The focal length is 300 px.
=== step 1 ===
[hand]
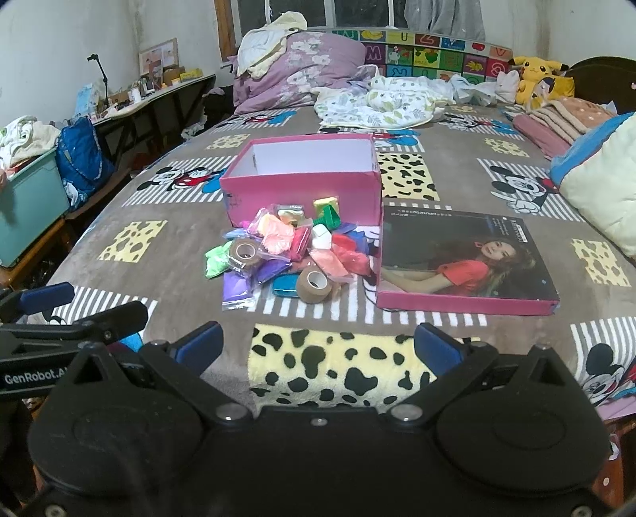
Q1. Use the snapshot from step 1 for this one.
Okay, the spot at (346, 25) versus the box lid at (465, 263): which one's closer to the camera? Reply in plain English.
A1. Between the spot at (346, 25) and the box lid at (465, 263), the one that comes first in depth is the box lid at (465, 263).

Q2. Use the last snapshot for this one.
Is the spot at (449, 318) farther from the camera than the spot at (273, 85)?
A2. no

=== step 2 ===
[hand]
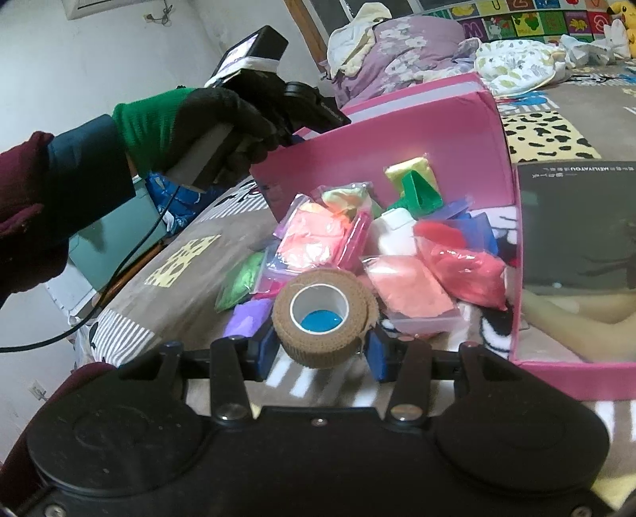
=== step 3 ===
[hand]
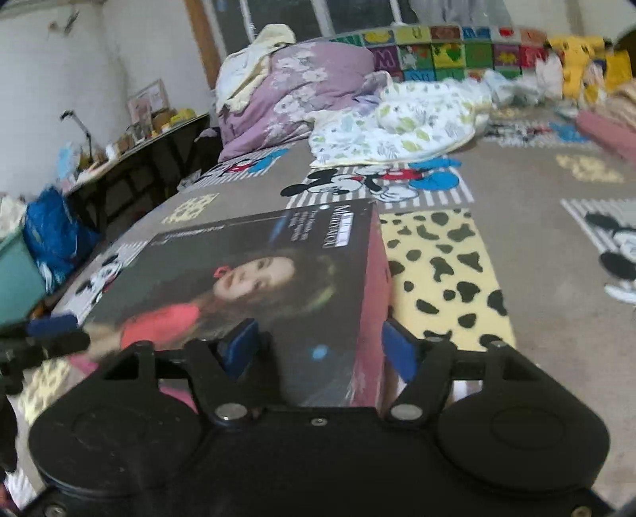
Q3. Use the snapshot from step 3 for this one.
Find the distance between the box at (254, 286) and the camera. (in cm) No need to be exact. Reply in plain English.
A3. The box at (254, 286) sits 20 cm from the camera.

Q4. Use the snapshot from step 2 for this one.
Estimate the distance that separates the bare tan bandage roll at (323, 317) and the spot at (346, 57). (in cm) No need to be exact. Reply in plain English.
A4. Measured in 3D, the distance from the bare tan bandage roll at (323, 317) to the spot at (346, 57) is 136 cm.

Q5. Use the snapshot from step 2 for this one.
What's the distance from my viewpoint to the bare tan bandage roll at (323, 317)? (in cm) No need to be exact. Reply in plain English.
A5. The estimated depth of the bare tan bandage roll at (323, 317) from the camera is 13 cm.

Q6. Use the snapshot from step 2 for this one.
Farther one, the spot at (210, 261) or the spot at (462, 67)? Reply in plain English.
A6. For the spot at (210, 261) versus the spot at (462, 67), the deeper object is the spot at (462, 67).

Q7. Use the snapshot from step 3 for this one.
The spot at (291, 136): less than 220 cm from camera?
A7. yes

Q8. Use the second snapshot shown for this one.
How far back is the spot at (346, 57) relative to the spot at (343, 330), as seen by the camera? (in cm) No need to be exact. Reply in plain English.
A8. The difference in camera distance, the spot at (346, 57) minus the spot at (343, 330), is 100 cm.

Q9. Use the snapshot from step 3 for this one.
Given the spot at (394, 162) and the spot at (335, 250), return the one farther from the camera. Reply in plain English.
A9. Between the spot at (394, 162) and the spot at (335, 250), the one lying at greater depth is the spot at (394, 162).

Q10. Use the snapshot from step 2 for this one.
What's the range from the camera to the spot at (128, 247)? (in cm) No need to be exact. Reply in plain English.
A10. The estimated depth of the spot at (128, 247) from the camera is 107 cm.

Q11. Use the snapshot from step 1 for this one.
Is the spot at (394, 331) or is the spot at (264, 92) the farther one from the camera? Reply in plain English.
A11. Comparing the spot at (264, 92) and the spot at (394, 331), the more distant object is the spot at (264, 92).

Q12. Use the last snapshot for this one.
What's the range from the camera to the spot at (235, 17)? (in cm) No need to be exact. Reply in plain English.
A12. The camera is separated from the spot at (235, 17) by 124 cm.

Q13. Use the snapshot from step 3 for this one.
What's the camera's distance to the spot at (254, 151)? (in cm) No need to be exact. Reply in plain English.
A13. The range from the camera to the spot at (254, 151) is 109 cm.

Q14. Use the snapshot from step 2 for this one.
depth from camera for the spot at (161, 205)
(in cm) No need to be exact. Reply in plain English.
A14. The camera sees the spot at (161, 205) at a depth of 120 cm.

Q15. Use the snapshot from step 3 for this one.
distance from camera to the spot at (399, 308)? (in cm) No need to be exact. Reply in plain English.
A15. Measured from the camera, the spot at (399, 308) is 30 cm away.

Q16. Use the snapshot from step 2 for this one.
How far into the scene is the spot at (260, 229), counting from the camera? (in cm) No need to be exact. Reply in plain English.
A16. The scene depth at the spot at (260, 229) is 44 cm.

